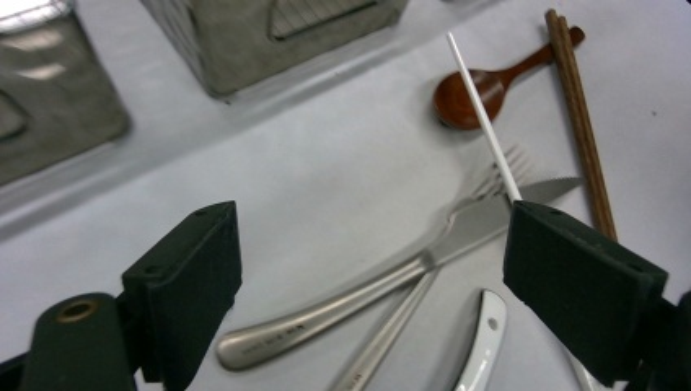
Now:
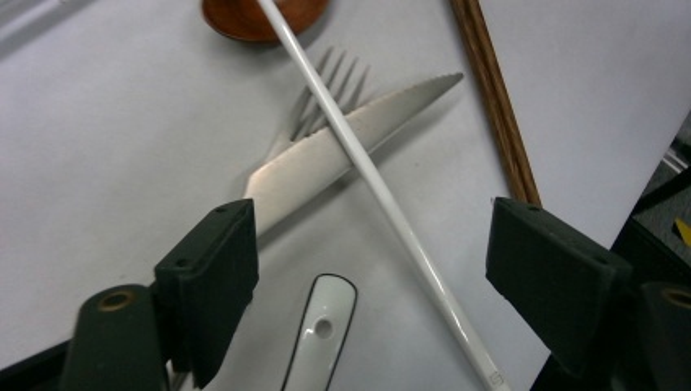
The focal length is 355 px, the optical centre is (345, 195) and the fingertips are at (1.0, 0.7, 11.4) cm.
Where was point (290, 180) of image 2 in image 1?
[474, 223]
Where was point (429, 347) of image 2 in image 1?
[547, 355]
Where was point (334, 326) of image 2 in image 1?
[499, 324]
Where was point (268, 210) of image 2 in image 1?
[456, 241]
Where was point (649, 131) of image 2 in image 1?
out of view
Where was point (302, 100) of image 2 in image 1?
[484, 171]
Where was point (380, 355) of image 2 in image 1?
[517, 354]
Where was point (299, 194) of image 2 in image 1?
[480, 233]
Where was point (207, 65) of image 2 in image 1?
[419, 134]
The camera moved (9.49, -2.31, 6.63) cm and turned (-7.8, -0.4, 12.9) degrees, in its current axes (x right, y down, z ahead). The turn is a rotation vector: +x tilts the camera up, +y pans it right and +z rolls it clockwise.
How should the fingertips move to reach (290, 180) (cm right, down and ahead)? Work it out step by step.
Match in image 1: (474, 223)
Lens distortion: small
Corrected for the turn = (474, 223) rotated by (7.8, 0.4, -12.9) degrees = (475, 145)
Shift in x = 475 - 290 = 185 px
Pixels from centre = 475 - 345 = 130 px
Depth = (focal length · move right - pixels from centre · move ahead) / shift = (355 · 9.49 - 130 · 6.63) / 185 = (3368.95 - 861.9) / 185 = 2507.05 / 185 = 13.6 cm
Right of the camera = (x - centre x) · depth / focal length = (290 - 345) · 13.6 / 355 = -2.1 cm
Down from the camera = (y - centre y) · depth / focal length = (180 - 195) · 13.6 / 355 = -0.6 cm
Offset = (right, down, depth) - fingertips = (-2.1, -0.6, 13.6) - (1.0, 0.7, 11.4) = (-3.1, -1.3, 2.2) cm
Between the fingers? no
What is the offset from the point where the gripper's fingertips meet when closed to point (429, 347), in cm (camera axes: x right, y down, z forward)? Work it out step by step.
Match in image 1: (547, 355)
Lens distortion: small
Corrected for the turn = (547, 355) rotated by (7.8, 0.4, -12.9) degrees = (566, 254)
Shift in x = 566 - 429 = 137 px
Pixels from centre = 566 - 345 = 221 px
Depth = (focal length · move right - pixels from centre · move ahead) / shift = (355 · 9.49 - 221 · 6.63) / 137 = (3368.95 - 1465.23) / 137 = 1903.72 / 137 = 13.9 cm
Right of the camera = (x - centre x) · depth / focal length = (429 - 345) · 13.9 / 355 = 3.3 cm
Down from the camera = (y - centre y) · depth / focal length = (347 - 195) · 13.9 / 355 = 6.0 cm
Offset = (right, down, depth) - fingertips = (3.3, 6.0, 13.9) - (1.0, 0.7, 11.4) = (2.3, 5.3, 2.5) cm
Between the fingers? no
